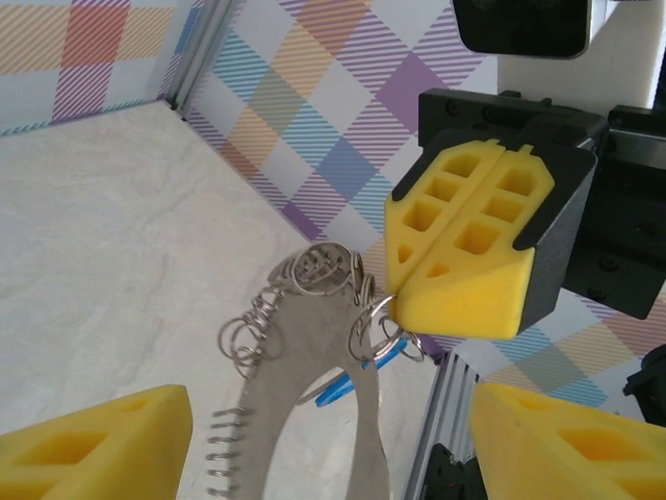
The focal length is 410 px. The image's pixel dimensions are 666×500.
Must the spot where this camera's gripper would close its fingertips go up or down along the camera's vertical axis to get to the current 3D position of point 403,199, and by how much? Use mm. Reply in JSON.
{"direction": "up", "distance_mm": 52}

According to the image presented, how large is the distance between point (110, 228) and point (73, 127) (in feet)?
0.61

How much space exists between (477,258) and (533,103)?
73mm

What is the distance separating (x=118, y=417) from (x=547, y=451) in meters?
0.07

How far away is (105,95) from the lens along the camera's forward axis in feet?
2.10

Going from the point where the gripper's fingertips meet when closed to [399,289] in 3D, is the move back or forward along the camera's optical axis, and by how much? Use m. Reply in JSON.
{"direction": "forward", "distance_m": 0.026}

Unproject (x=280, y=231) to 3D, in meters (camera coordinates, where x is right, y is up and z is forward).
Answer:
(-0.082, 0.034, 0.722)

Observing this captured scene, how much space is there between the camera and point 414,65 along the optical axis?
2.009 feet

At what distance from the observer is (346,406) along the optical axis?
0.59 meters

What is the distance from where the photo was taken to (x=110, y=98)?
0.65 m

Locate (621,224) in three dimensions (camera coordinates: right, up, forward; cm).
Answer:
(10.2, 0.9, 14.0)

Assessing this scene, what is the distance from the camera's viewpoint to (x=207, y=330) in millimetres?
529

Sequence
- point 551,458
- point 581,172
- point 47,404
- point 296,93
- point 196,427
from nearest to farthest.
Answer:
1. point 551,458
2. point 581,172
3. point 47,404
4. point 196,427
5. point 296,93

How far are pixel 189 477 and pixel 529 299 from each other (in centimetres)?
42.2

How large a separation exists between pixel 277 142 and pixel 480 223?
27.25 inches

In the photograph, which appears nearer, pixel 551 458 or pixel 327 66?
pixel 551 458

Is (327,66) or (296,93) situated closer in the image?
(327,66)

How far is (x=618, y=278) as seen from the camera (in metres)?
0.15

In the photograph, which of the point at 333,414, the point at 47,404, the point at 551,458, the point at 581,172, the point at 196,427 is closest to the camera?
the point at 551,458

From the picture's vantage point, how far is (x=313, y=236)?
0.83 meters

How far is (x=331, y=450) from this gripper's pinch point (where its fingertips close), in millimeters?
493

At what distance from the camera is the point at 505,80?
16.1 centimetres

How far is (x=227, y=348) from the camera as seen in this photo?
1.743 feet

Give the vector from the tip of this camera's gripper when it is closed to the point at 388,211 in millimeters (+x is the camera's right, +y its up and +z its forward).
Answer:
(20, 48, 43)

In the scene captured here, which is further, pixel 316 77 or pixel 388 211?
pixel 316 77

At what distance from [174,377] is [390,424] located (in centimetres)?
33.1

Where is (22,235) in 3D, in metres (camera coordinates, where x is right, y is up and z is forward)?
(-0.347, 0.018, 0.461)
